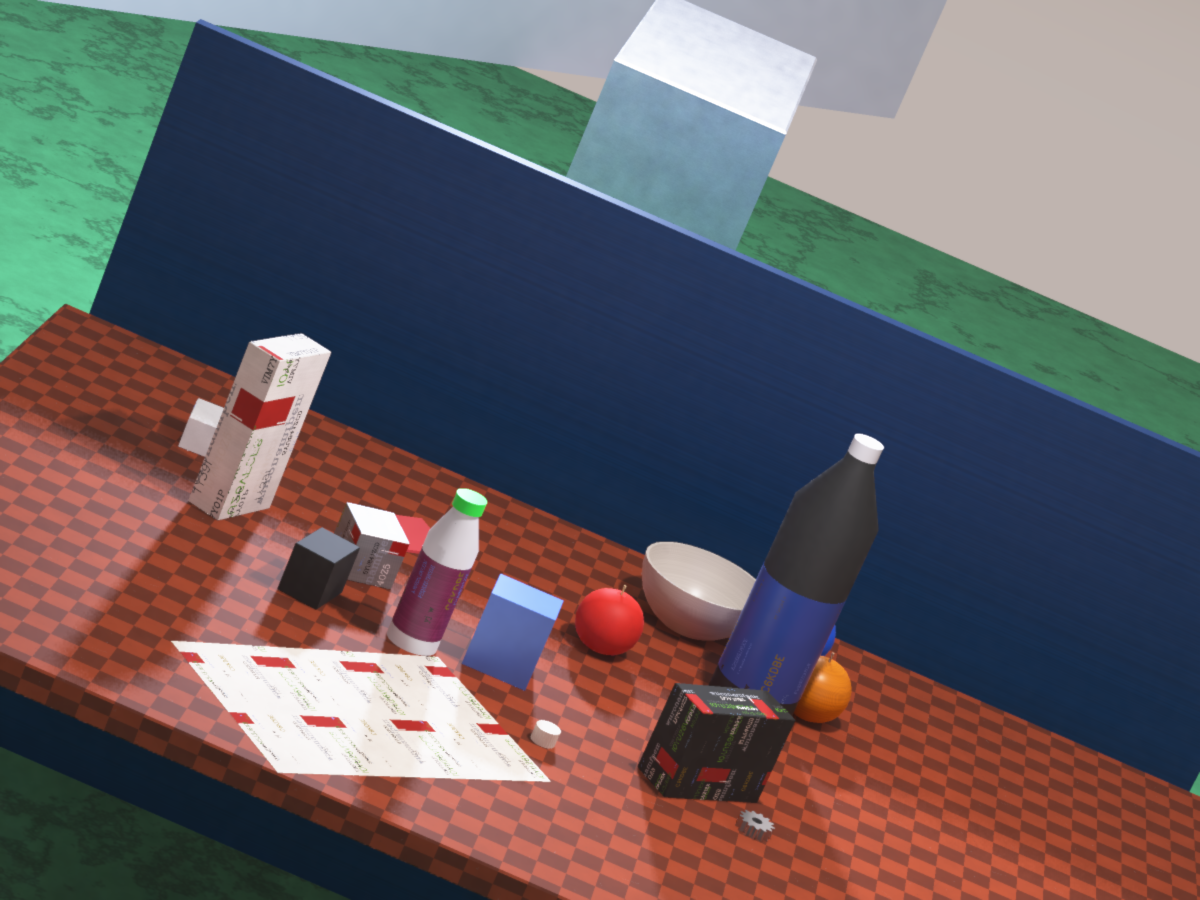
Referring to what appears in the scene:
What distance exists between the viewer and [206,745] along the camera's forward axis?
2931mm

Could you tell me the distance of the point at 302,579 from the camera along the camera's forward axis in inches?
128.00

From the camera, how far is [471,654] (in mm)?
3268

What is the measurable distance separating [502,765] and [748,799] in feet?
0.867

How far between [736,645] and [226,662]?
1.811ft

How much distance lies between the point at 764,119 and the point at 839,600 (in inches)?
89.22

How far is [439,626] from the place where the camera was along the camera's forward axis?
324.8 cm

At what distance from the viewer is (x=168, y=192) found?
389.3cm

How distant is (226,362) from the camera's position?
12.944ft

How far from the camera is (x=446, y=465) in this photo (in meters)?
3.945

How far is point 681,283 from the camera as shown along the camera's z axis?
3.840 metres

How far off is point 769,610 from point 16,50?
3.594 metres

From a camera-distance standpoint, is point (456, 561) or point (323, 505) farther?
point (323, 505)

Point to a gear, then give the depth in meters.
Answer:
(754,825), 3.175 meters

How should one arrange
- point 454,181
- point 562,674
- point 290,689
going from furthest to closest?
point 454,181 → point 562,674 → point 290,689

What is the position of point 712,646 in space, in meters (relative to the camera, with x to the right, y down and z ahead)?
(0.116, 0.202, 3.548)

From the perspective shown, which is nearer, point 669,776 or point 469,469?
point 669,776

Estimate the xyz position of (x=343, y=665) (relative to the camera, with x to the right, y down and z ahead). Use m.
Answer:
(-0.235, 0.198, 3.169)

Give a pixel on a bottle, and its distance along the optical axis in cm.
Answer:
[805, 580], 332.6 cm
